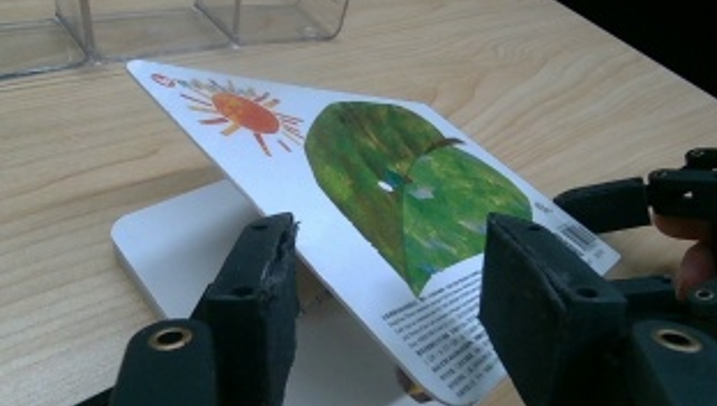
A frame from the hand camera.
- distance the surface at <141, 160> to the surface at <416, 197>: 12.8 cm
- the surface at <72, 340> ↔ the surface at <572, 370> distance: 15.0 cm
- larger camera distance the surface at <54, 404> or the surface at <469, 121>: the surface at <469, 121>
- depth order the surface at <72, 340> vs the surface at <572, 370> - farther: the surface at <72, 340>
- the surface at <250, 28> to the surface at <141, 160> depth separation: 9.9 cm
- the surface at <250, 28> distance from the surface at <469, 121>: 14.8 cm
